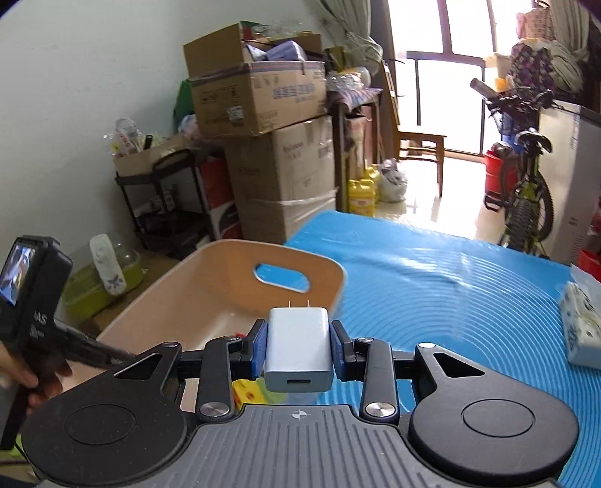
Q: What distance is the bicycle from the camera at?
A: 26.8 in
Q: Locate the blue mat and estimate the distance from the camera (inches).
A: x=451, y=285, 15.8 in
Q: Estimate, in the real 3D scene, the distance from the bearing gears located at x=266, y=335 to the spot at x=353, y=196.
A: I don't see any bearing gears in this image.
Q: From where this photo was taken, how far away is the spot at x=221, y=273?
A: 14.8 in
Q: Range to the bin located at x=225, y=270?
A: 14.8 in
